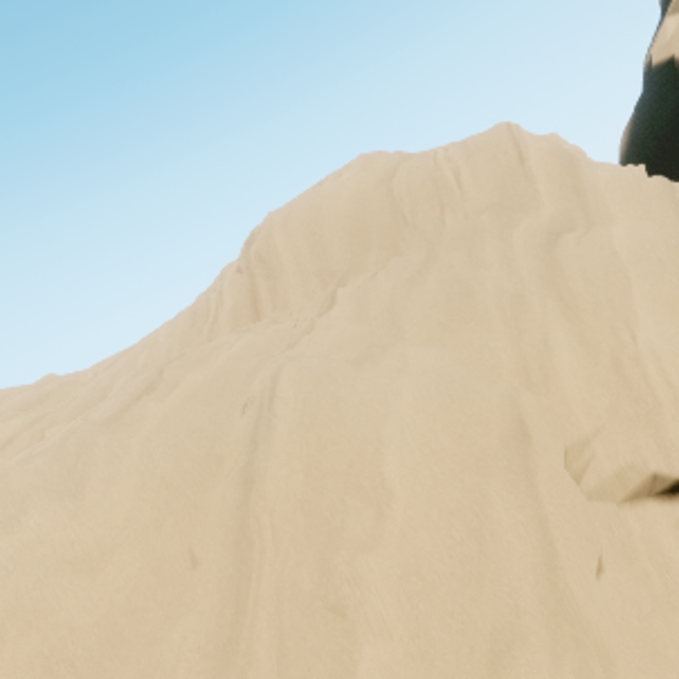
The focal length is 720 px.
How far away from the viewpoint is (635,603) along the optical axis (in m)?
10.4

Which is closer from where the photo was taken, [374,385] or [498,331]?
[374,385]

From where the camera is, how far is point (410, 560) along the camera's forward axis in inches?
345

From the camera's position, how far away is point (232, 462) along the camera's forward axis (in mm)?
9956

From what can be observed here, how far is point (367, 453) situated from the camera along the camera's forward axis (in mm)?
9464

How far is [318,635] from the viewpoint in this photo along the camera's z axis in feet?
26.3

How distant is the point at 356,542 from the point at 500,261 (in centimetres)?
664

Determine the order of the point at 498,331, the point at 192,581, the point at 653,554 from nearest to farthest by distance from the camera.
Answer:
1. the point at 192,581
2. the point at 653,554
3. the point at 498,331

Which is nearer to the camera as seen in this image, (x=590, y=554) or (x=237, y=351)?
(x=590, y=554)

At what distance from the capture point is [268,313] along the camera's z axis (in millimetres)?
15493

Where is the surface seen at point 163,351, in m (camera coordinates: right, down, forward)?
(-4.02, 0.21, 16.14)

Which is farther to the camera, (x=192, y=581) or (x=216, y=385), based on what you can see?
(x=216, y=385)

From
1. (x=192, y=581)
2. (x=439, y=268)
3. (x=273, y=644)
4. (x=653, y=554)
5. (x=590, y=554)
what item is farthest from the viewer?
(x=439, y=268)

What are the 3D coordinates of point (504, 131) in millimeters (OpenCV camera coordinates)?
(3559, -4608, 15676)

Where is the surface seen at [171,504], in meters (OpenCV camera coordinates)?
(-2.25, 2.09, 9.81)

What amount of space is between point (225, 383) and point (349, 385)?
7.48 feet

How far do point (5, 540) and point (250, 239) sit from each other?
32.2ft

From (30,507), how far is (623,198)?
1173cm

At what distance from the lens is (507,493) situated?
9760 mm

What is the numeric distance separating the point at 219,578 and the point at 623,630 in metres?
5.05

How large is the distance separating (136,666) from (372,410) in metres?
3.99

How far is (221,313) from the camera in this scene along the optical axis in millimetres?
16135

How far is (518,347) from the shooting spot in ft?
39.5
